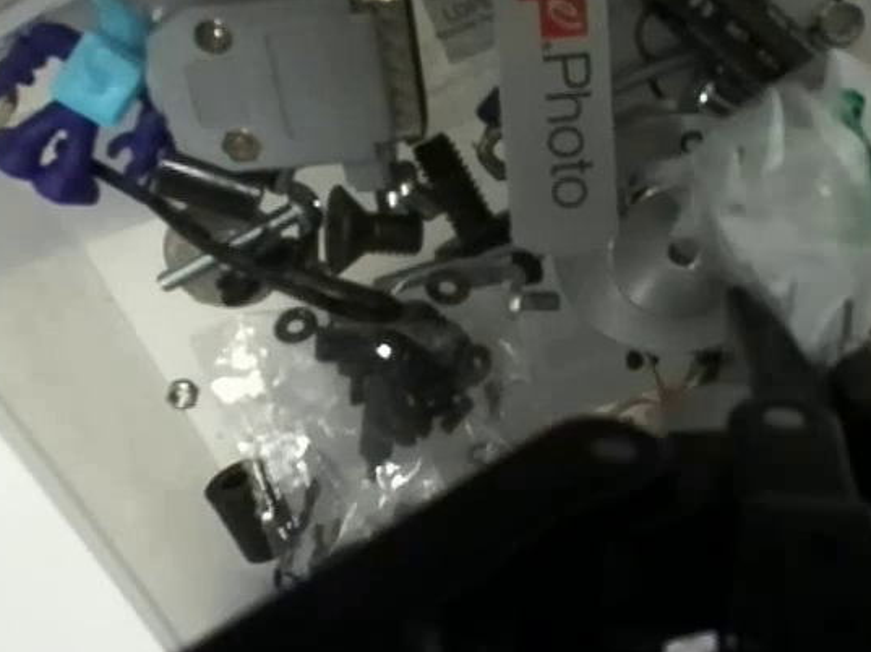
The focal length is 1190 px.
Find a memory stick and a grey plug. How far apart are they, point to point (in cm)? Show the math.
Memory stick: pixel (552, 99), depth ≈ 17.4 cm
Grey plug: pixel (271, 70), depth ≈ 17.5 cm
Difference in the image plane ≈ 4.2 cm
Depth difference = 17.5 − 17.4 = 0.1 cm
Straight-line distance = √(difference in the image plane² + depth difference²) = √(4.2² + 0.1²) = 4.2 cm
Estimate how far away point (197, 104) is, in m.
0.177
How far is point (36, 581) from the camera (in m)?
0.385
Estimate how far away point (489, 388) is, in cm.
21.0
